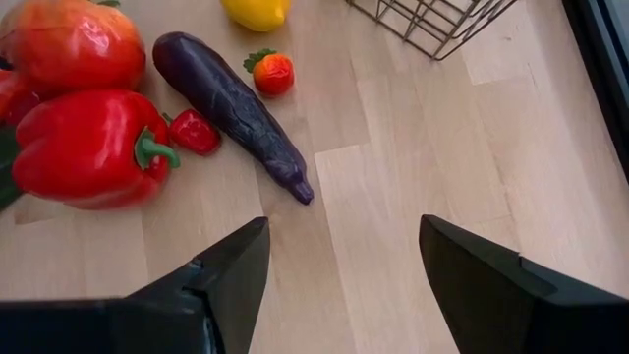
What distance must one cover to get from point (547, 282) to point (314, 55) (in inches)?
9.85

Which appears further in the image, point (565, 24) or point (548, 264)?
point (565, 24)

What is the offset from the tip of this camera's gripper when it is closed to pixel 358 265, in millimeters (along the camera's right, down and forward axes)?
(23, 49, 135)

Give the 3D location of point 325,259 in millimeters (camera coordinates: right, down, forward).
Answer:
(9, 63, 245)

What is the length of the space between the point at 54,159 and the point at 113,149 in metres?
0.034

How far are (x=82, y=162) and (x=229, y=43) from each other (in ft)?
0.500

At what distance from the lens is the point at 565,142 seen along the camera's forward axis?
262mm

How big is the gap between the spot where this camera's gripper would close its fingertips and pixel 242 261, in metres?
0.043

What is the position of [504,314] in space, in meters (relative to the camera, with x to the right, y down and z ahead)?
(0.039, 0.028, 0.066)

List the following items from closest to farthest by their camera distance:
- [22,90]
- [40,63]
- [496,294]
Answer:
[496,294], [40,63], [22,90]

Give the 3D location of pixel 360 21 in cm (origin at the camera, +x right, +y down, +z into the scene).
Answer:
(4.1, -13.7, 28.0)

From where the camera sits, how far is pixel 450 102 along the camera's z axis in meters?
0.268

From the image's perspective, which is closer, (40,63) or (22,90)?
(40,63)

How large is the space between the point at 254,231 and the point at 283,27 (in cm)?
23.8

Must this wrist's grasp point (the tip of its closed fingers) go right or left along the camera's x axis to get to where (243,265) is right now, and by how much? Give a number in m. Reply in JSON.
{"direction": "left", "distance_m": 0.028}

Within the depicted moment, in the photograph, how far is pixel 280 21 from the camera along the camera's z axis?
25.1 cm

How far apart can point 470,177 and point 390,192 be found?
66 millimetres

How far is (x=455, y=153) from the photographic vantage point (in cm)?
26.0

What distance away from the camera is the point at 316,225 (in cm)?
24.9

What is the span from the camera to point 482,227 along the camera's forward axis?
0.250 metres

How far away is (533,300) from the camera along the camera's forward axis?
58mm

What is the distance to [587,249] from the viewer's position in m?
0.248

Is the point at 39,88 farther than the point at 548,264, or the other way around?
the point at 548,264

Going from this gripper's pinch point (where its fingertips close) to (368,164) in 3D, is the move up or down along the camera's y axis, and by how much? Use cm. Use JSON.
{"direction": "up", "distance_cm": 2.9}

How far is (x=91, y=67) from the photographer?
0.207 m

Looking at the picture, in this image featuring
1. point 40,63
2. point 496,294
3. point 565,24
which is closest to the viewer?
point 496,294

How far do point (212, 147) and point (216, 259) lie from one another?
0.615 feet
